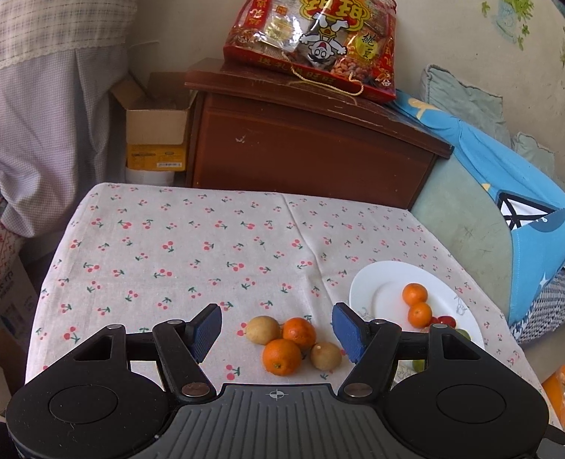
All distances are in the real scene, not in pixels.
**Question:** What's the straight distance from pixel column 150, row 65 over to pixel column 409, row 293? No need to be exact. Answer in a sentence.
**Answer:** The Euclidean distance from pixel column 150, row 65 to pixel column 409, row 293 measures 80 centimetres.

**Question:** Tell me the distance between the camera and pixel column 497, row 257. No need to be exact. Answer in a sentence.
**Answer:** The estimated depth of pixel column 497, row 257 from the camera is 35 centimetres.

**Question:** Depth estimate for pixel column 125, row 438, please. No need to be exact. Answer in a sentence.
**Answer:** The distance from the camera to pixel column 125, row 438 is 4 centimetres.

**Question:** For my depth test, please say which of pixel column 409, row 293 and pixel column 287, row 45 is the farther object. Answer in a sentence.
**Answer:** Given pixel column 409, row 293 and pixel column 287, row 45, the farther one from the lens is pixel column 287, row 45.

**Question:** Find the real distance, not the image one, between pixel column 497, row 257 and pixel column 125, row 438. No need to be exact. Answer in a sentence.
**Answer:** The distance separating pixel column 497, row 257 and pixel column 125, row 438 is roughly 49 centimetres.

